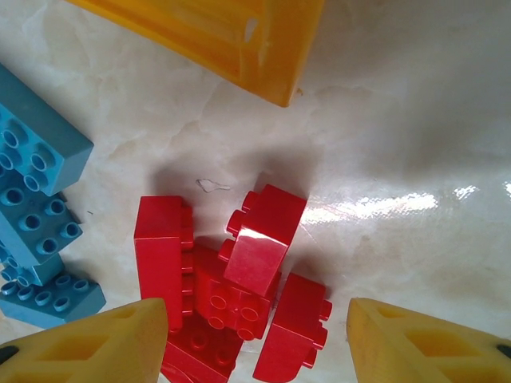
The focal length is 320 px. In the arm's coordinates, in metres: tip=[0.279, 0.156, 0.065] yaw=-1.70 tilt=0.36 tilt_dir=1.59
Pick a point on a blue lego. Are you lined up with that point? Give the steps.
Blue lego: at (37, 225)
Where the gripper would land: (281, 260)
Error right in the picture ≈ -0.139 m
Error up in the picture ≈ -0.021 m (measured parallel to the ground, though from here the point appears above the landing spot)
Picture right, in the arm's axes = (cos(yaw), sin(yaw)) = (cos(-1.70), sin(-1.70)) = (-0.129, -0.992)
Picture up, in the arm's axes = (-sin(yaw), cos(yaw)) = (0.992, -0.129)
Move = error right × picture right + error up × picture up = -0.139 × (-0.129, -0.992) + (-0.021) × (0.992, -0.129) = (-0.003, 0.141) m
Target = tip + move = (0.279, 0.156) + (-0.003, 0.141) = (0.276, 0.297) m
Distance to move = √((-0.003)² + 0.141²) = 0.141 m
Lined up (within 0.02 m)? 0.141 ≥ 0.02, so no
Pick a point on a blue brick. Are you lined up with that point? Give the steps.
Blue brick: at (41, 145)
Where the gripper would land: (281, 260)
Error right in the picture ≈ -0.118 m
Error up in the picture ≈ 0.026 m
Picture right, in the arm's axes = (cos(yaw), sin(yaw)) = (cos(-1.70), sin(-1.70)) = (-0.129, -0.992)
Picture up, in the arm's axes = (-sin(yaw), cos(yaw)) = (0.992, -0.129)
Move = error right × picture right + error up × picture up = -0.118 × (-0.129, -0.992) + 0.026 × (0.992, -0.129) = (0.041, 0.114) m
Target = tip + move = (0.279, 0.156) + (0.041, 0.114) = (0.320, 0.270) m
Distance to move = √(0.041² + 0.114²) = 0.121 m
Lined up (within 0.02 m)? 0.121 ≥ 0.02, so no
